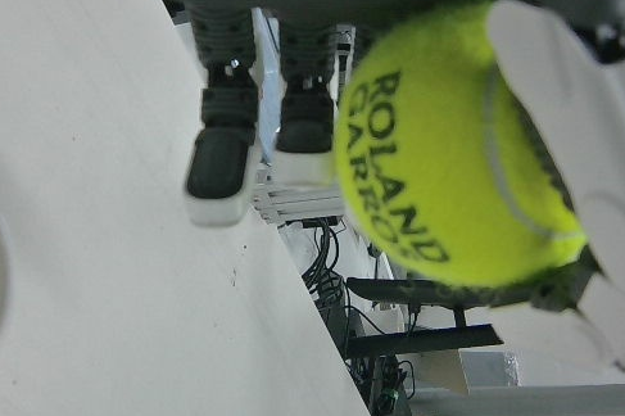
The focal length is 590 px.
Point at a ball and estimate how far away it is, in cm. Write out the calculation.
Position in the image: (445, 185)
Endpoints: (387, 35), (492, 286)
Span in pixels = √((492 - 387)² + (286 - 35)²) = 272 px
Actual span ≈ 5.6 cm
Distance = focal length × actual span / span in pixels = 590 × 5.6 / 272 = 12.1 cm
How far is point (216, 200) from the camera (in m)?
0.169
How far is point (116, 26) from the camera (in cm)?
49.0
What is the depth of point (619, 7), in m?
0.076
